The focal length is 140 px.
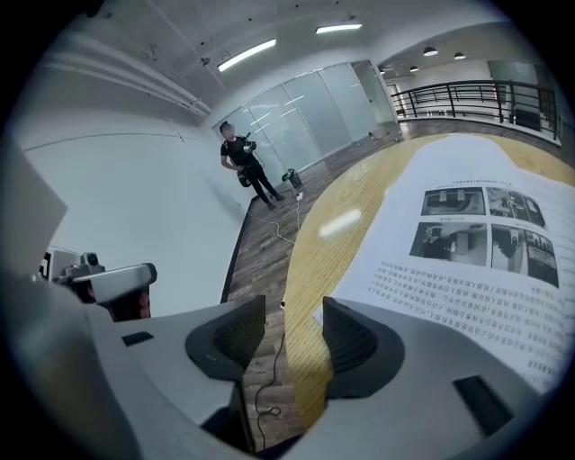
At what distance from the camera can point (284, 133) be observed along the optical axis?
316.8 cm

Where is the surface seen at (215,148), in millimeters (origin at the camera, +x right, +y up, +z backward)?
(-1930, 2168, -3120)

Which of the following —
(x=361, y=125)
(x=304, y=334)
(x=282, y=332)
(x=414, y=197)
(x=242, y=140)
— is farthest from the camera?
(x=361, y=125)

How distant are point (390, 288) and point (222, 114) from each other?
436.9 cm

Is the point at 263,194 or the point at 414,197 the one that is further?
the point at 263,194

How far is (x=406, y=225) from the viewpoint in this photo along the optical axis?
0.12 metres

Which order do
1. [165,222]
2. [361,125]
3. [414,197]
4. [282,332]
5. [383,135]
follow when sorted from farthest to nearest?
[361,125], [383,135], [165,222], [282,332], [414,197]

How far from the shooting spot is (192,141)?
2.22 metres

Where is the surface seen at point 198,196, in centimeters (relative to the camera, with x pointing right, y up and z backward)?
(-131.4, 49.3, -179.1)

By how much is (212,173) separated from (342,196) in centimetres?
303.5

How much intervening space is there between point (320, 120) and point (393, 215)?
4.25 metres

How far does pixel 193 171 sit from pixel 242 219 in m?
1.31

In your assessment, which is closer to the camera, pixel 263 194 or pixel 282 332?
pixel 282 332

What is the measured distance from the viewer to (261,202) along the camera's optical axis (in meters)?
3.38

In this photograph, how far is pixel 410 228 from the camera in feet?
0.38

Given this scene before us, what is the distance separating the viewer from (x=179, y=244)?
117.0 centimetres

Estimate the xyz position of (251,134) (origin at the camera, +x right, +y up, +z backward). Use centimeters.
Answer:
(-94.1, 247.1, -307.6)

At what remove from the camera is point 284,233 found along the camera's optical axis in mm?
1678

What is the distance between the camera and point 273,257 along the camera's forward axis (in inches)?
57.38

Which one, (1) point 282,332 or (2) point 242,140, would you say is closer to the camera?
(1) point 282,332

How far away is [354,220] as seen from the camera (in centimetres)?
17.0

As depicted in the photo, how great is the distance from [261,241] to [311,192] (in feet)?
3.77

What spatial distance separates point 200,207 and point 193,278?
3.404 feet
